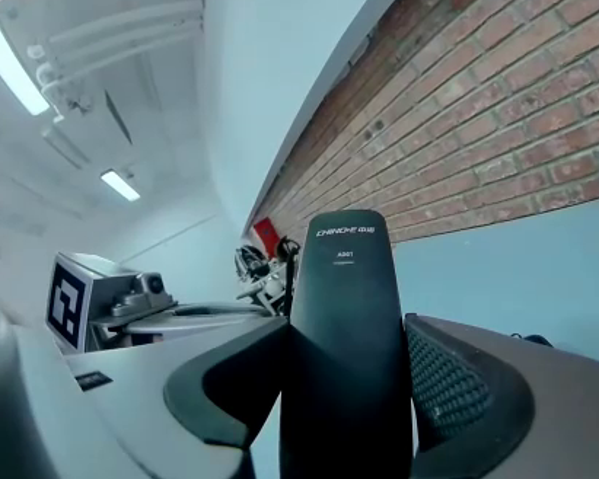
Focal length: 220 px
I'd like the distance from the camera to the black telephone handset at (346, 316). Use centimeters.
About 10.7 cm.
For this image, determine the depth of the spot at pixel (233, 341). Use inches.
About 3.5 in.
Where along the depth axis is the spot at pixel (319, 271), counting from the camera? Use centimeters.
About 11.9 cm.
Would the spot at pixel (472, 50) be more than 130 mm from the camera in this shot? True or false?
True.
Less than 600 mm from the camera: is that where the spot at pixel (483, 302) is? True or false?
True.
